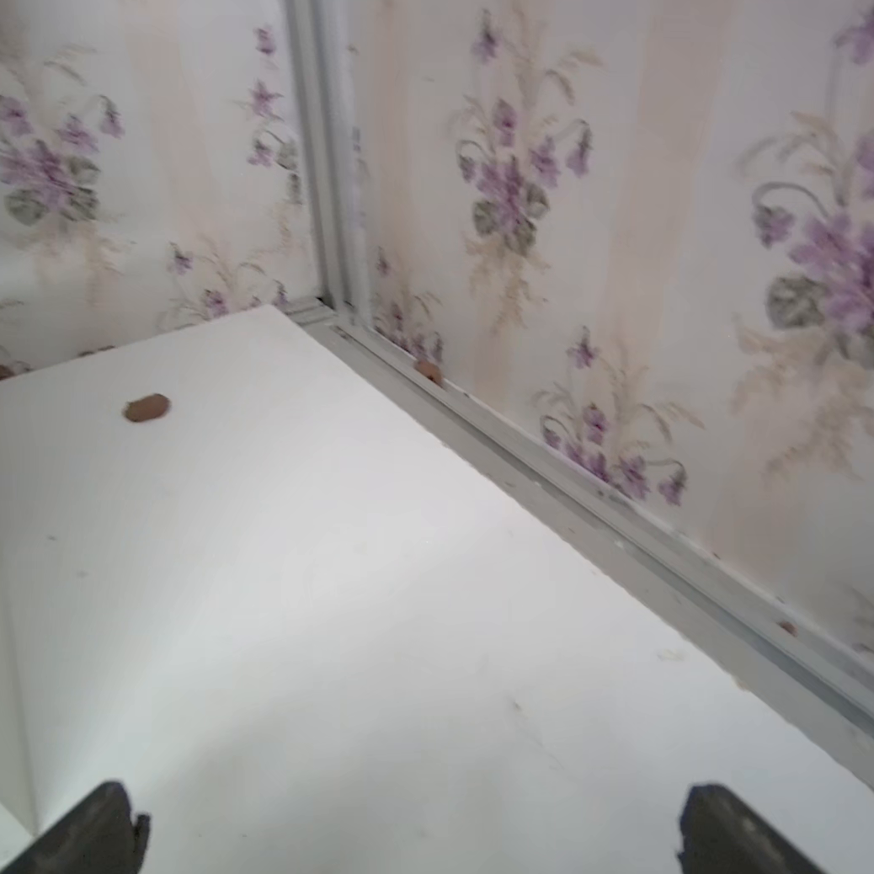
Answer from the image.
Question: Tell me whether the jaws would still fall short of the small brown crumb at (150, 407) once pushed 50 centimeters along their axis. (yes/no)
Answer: No

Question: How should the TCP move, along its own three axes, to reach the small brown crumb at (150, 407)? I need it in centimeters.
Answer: 17.1 centimeters left, 3.6 centimeters down and 30.3 centimeters forward

